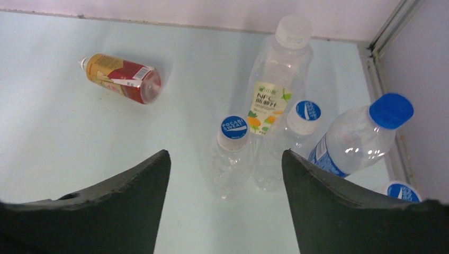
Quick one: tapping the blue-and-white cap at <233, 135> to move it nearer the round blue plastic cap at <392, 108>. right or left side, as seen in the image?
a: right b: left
b

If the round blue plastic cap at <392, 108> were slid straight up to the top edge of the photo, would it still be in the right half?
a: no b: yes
b

